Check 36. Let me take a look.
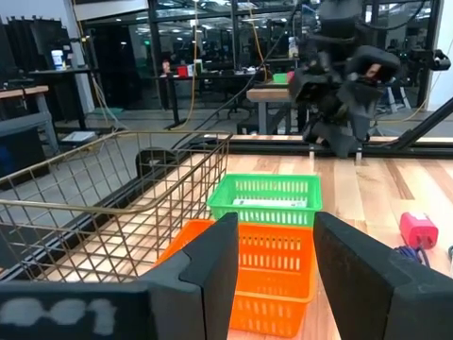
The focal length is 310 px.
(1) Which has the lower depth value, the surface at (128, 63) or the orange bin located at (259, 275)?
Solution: the orange bin located at (259, 275)
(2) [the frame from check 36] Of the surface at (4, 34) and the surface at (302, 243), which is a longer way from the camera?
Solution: the surface at (4, 34)
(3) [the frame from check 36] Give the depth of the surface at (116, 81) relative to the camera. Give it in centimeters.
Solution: 478 cm
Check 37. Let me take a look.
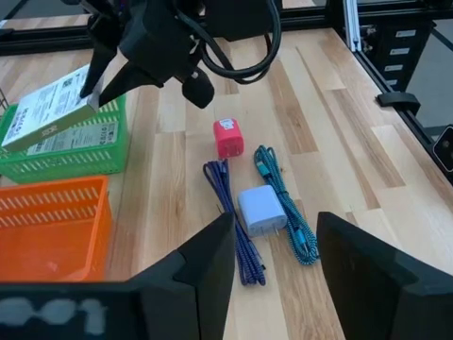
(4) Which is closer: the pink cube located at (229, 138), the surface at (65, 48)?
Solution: the pink cube located at (229, 138)
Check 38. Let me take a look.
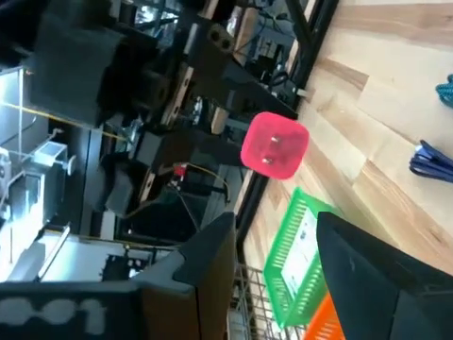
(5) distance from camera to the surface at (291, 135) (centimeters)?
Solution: 17 cm
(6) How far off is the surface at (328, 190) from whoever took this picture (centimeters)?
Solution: 44 cm
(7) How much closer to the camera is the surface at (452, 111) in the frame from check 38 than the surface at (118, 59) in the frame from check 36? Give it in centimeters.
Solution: 440 cm
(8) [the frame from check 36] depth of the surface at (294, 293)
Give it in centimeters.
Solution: 32 cm
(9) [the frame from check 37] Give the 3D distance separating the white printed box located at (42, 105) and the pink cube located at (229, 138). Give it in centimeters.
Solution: 21 cm
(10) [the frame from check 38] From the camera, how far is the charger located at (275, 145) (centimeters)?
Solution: 17 cm
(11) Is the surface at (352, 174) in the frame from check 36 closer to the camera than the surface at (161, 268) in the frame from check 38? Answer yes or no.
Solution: no
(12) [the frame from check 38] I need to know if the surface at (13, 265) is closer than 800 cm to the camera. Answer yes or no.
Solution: yes
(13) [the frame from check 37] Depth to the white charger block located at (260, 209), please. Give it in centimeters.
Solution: 32 cm
